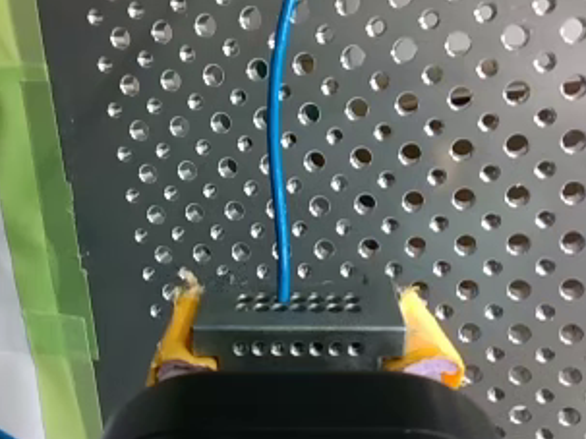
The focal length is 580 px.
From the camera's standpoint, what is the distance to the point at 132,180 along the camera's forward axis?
10.78 inches

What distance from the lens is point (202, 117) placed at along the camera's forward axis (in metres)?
0.256

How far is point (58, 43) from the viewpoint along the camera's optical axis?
26.3cm

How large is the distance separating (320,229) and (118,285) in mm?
110

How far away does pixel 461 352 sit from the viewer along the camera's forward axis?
0.844 ft

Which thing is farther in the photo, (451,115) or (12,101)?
(12,101)

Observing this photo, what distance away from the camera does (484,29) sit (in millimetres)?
219

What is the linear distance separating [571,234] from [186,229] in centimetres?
16.6

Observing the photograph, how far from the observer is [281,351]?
111 millimetres

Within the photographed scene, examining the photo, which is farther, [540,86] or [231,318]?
[540,86]

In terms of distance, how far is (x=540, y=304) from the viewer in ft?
0.796

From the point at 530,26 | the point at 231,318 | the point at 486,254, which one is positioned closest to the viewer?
the point at 231,318

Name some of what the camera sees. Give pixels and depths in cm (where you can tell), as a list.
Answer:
- black connector [298,345]: 11.1 cm
- green tape [22,178]: 28.9 cm
- blue cable [277,178]

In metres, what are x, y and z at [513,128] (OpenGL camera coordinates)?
(0.085, 0.035, -0.226)

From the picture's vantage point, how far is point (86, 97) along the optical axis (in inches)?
10.54

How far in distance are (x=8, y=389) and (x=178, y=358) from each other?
27.5cm

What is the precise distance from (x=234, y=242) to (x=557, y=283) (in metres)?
0.139

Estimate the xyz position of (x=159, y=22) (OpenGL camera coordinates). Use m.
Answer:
(-0.056, 0.083, -0.249)
